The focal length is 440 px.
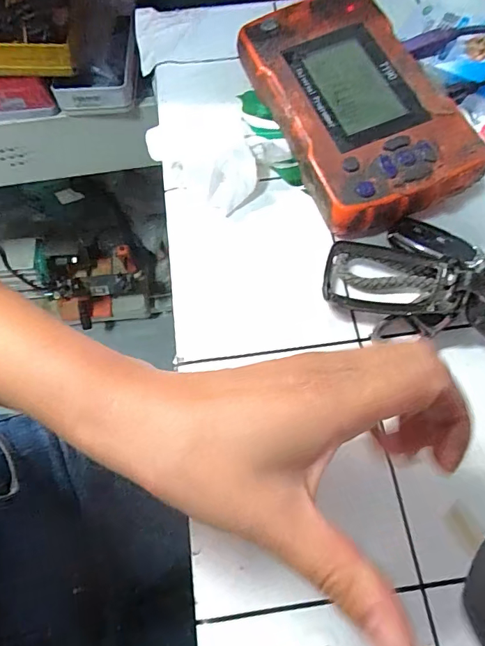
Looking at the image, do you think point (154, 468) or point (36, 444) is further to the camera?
point (36, 444)

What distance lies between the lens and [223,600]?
0.208 metres

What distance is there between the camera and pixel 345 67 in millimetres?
273

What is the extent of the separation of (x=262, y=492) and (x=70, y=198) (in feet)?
2.888

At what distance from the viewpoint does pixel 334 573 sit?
0.135 metres

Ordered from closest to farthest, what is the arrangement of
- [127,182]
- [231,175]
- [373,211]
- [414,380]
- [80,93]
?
[414,380]
[373,211]
[231,175]
[80,93]
[127,182]

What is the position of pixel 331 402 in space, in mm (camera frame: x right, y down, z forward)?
(29, 26, 146)

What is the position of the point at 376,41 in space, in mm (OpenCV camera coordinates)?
(88, -184, 279)

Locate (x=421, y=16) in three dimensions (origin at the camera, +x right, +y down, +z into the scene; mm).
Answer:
(135, -232, 322)

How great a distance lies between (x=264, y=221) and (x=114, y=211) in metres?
0.684

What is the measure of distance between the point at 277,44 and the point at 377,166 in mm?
119

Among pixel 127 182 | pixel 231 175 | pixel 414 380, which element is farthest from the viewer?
pixel 127 182

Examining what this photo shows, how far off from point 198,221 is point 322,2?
180 mm

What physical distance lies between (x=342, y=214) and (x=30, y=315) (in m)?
0.170

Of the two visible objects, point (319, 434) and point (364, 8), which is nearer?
point (319, 434)

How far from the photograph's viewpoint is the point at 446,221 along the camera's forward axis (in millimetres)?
281

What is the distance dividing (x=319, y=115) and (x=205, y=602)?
10.63 inches

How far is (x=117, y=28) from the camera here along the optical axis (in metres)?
0.517

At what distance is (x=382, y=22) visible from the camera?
0.944ft

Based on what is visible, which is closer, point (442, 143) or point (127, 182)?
point (442, 143)

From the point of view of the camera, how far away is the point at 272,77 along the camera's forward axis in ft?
0.918

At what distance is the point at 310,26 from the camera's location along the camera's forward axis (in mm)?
293

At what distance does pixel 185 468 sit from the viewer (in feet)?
0.491
